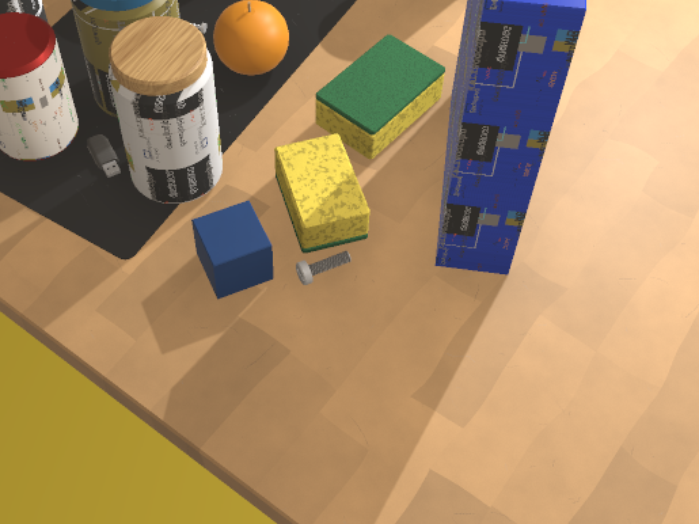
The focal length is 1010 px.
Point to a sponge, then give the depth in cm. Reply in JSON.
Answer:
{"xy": [379, 95], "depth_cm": 86.7}

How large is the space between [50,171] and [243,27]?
0.21 metres

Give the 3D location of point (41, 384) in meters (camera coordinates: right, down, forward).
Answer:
(-0.495, 0.198, 1.612)

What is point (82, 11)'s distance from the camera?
79.0 cm

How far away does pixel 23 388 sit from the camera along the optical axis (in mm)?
1607

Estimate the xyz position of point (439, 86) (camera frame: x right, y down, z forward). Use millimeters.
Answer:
(79, -156, 899)

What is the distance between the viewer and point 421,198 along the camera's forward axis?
85.6cm

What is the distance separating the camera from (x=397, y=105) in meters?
0.86

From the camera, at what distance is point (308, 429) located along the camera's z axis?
73.5 cm

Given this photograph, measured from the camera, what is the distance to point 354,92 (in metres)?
0.87

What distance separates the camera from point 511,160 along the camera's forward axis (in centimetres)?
70.1

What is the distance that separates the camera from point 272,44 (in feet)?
2.91

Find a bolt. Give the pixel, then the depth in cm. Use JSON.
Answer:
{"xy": [319, 266], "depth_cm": 79.8}
